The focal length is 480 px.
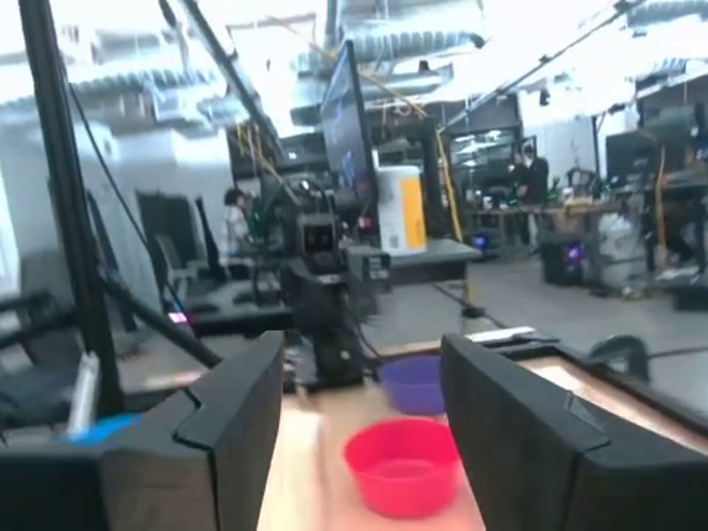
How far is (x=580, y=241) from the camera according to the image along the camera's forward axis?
415.6 cm

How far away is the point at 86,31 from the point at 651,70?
15.176ft

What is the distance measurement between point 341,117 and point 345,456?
39.19 inches

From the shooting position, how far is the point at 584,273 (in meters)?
4.127

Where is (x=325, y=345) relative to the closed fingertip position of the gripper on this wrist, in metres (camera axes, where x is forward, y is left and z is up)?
(0.656, 0.051, -0.110)

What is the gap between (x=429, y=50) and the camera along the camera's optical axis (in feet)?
14.366

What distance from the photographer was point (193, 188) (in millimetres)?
3764

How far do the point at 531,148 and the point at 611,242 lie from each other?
118.8cm

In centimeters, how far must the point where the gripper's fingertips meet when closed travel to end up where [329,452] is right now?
49.5

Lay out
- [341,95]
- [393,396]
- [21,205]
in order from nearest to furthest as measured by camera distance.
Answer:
[393,396]
[341,95]
[21,205]

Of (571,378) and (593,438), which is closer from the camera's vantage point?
(593,438)

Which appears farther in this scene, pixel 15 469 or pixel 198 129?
pixel 198 129

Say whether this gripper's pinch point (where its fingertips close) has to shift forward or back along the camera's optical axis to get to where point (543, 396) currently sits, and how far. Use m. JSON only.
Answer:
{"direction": "back", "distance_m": 0.035}

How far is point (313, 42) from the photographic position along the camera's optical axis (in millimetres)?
3661

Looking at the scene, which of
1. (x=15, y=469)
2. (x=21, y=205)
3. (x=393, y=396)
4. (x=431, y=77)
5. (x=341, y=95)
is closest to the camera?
(x=15, y=469)

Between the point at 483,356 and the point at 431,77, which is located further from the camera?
the point at 431,77

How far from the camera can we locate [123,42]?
347.1cm

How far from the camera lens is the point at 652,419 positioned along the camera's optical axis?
1.829ft

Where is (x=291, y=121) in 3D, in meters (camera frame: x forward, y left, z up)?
(3.719, 0.495, 1.126)

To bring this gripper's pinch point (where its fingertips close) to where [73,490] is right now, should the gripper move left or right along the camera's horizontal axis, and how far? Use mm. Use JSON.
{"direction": "left", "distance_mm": 28}

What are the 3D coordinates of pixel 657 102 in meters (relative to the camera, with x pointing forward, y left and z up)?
(4.300, -2.646, 1.425)

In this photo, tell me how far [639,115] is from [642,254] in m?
1.304

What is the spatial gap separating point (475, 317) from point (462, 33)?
12.395ft

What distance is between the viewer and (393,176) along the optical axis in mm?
1131

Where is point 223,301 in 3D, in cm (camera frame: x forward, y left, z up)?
(123.6, 34.4, -9.5)

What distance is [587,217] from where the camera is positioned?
412.7 cm

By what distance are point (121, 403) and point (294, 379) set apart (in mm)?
277
